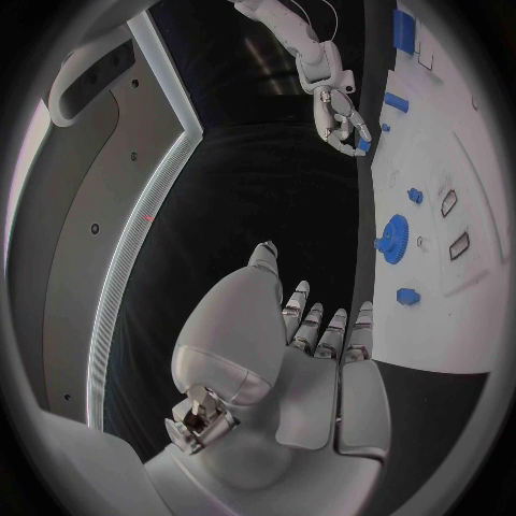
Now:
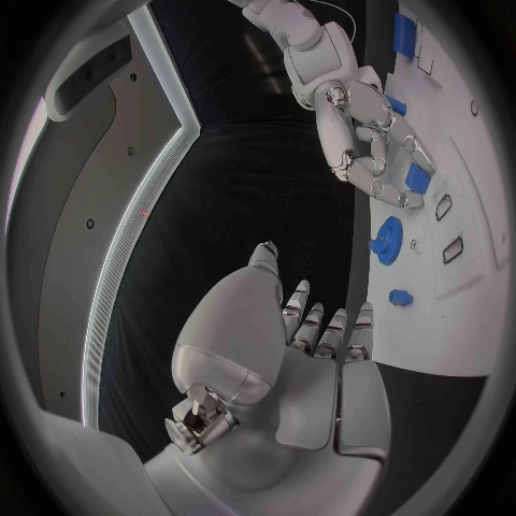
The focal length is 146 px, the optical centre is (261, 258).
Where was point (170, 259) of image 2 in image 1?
[175, 262]
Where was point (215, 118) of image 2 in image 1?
[217, 121]
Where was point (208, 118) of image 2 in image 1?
[210, 122]
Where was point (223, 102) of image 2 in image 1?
[224, 105]
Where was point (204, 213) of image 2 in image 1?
[208, 216]
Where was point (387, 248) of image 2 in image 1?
[393, 247]
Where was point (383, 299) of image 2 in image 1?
[390, 298]
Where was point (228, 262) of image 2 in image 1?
[233, 264]
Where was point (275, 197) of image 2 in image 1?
[279, 197]
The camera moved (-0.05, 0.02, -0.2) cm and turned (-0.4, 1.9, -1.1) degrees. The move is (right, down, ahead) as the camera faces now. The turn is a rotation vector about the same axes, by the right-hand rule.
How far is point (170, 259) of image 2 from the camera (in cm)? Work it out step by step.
Match in image 1: (175, 262)
Lens distortion: too large to triangulate
Depth ≈ 82.3 cm
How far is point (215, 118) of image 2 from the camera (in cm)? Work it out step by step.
Match in image 1: (217, 121)
Lens distortion: too large to triangulate
Depth ≈ 120.6 cm
